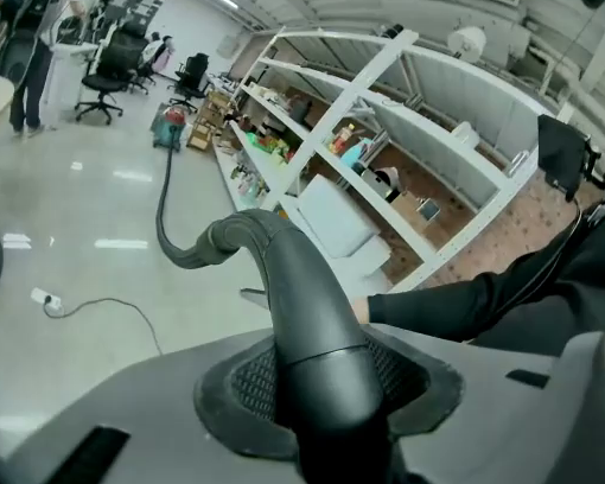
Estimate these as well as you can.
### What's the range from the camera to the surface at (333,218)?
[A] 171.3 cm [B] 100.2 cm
B

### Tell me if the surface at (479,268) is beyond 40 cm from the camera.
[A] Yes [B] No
A

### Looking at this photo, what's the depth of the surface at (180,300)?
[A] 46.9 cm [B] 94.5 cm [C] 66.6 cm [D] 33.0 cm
B

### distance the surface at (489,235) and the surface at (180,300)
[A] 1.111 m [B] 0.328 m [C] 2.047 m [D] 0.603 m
C

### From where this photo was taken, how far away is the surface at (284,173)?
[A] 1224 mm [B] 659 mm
A

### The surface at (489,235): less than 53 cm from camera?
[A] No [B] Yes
A

